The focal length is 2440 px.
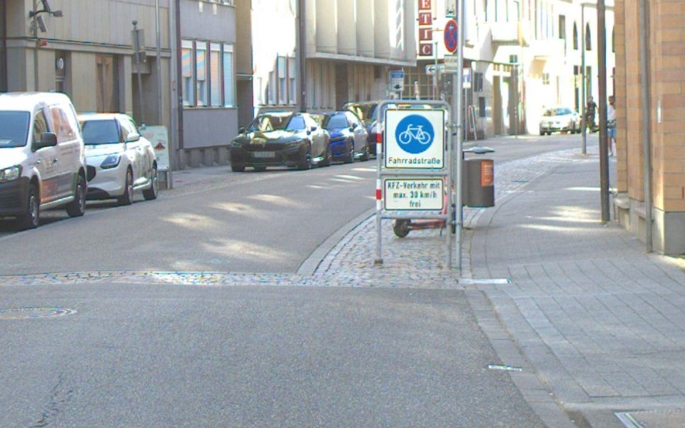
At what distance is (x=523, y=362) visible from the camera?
15.2m

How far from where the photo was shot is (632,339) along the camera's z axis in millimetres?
16359

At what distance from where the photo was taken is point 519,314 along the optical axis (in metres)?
18.6

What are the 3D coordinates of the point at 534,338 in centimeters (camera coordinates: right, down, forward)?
(129, 83, 1666)

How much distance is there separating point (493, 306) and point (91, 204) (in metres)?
16.1

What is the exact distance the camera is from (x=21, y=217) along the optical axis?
32045 millimetres

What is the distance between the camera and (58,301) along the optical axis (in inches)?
761

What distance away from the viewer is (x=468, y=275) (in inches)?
922

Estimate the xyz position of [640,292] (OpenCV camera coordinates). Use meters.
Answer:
(2.45, 0.64, 20.26)

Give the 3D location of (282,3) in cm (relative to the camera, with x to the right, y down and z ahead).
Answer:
(-169, -593, 6939)

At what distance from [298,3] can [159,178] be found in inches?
1277

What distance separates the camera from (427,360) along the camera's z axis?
14983 millimetres

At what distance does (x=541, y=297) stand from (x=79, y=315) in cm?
397

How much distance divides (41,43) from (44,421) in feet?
116

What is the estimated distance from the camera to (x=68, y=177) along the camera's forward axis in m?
32.7

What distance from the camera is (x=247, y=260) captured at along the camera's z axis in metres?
24.5
